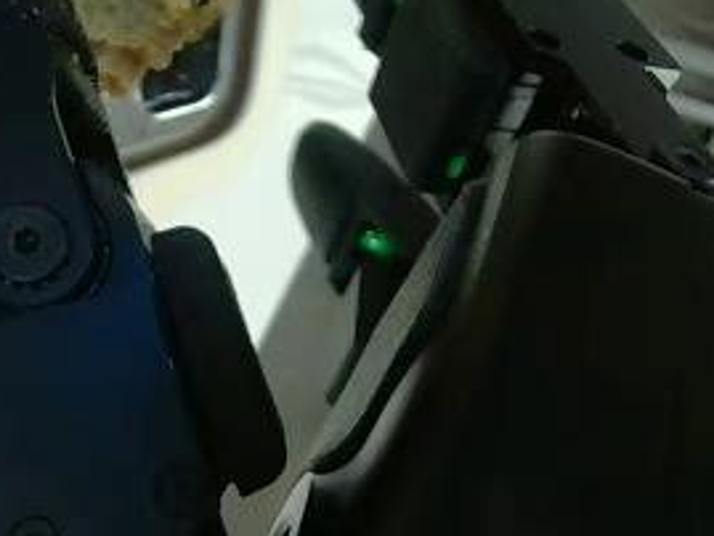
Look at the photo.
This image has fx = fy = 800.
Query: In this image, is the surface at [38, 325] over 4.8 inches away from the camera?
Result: No
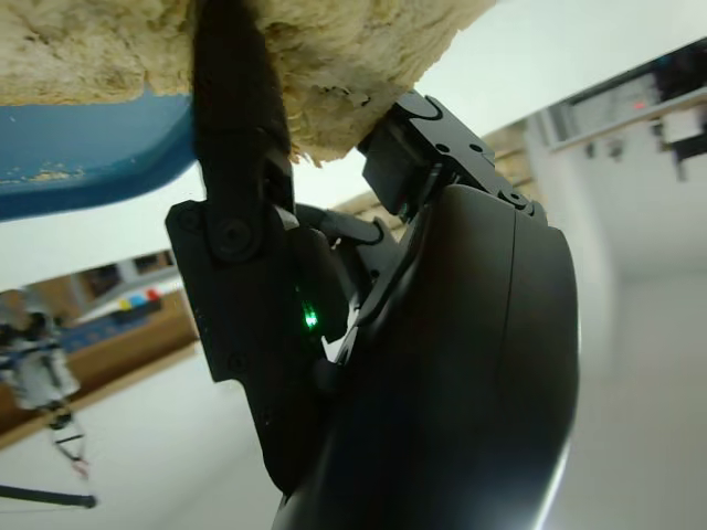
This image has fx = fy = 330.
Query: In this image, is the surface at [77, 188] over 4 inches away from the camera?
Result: Yes
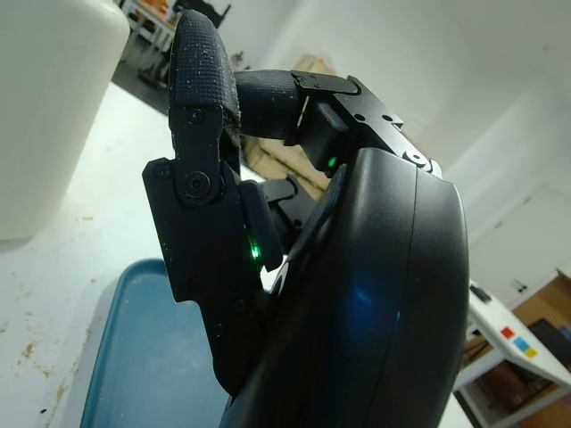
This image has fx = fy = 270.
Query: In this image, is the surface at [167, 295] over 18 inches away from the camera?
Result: No
